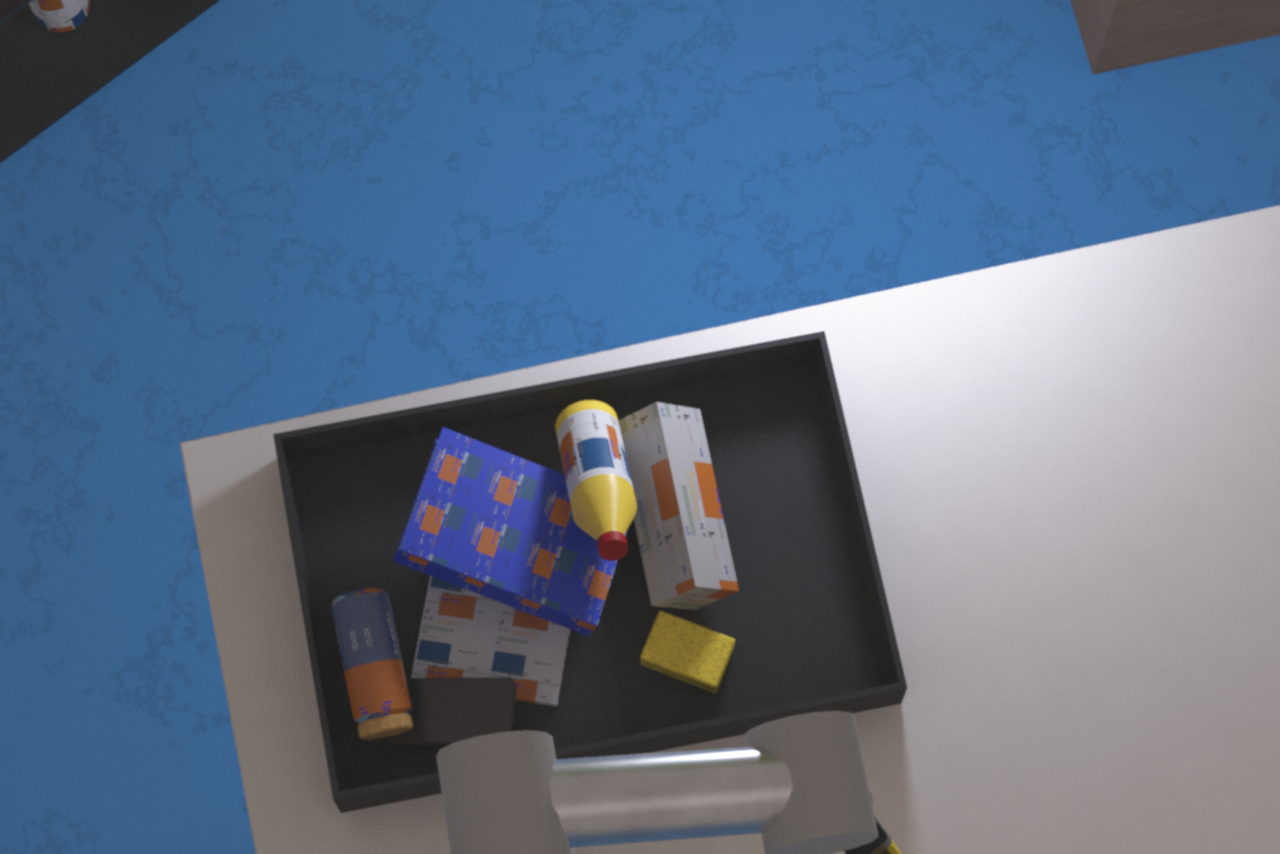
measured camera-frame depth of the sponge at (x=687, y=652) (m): 2.96
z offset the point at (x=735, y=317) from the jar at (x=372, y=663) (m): 0.94
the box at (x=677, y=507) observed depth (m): 2.95
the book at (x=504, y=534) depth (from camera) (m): 2.93
